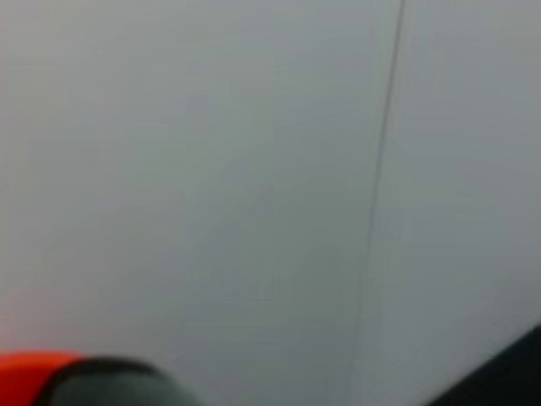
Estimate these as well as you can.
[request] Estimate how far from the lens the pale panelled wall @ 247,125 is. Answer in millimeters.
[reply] 370 mm
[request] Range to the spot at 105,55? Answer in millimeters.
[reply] 304 mm
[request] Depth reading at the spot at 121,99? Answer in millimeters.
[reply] 315 mm
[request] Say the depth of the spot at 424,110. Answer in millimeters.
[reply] 483 mm
